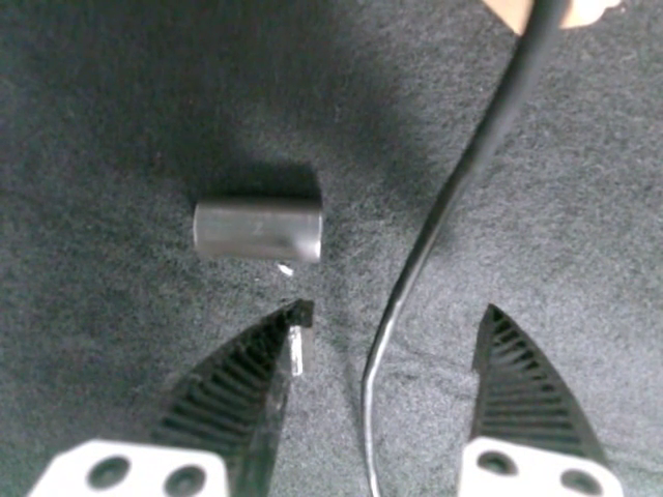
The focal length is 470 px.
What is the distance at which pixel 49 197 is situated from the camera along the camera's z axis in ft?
0.530

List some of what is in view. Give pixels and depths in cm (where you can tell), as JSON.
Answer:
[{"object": "black cable", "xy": [457, 196]}, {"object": "table", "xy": [123, 125], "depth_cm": 15.4}]

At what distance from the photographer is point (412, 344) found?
6.97 inches

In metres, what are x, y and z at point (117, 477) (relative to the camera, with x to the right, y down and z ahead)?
(-0.032, 0.036, 0.072)

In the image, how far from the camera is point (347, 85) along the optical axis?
14.8cm

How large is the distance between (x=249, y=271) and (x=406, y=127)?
0.074 metres

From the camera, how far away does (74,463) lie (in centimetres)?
7.3

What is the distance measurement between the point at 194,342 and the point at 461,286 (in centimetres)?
10.1

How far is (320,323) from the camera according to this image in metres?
0.175

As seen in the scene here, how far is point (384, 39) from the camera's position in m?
0.144

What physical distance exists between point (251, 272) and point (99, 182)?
0.194ft

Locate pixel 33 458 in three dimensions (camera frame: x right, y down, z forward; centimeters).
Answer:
(-12.3, 9.1, 19.6)

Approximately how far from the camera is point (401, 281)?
6.64 inches

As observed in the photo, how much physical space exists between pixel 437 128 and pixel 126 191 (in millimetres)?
106

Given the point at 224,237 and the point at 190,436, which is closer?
the point at 190,436

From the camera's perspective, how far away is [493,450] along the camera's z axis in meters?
0.077

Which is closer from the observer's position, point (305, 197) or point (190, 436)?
point (190, 436)
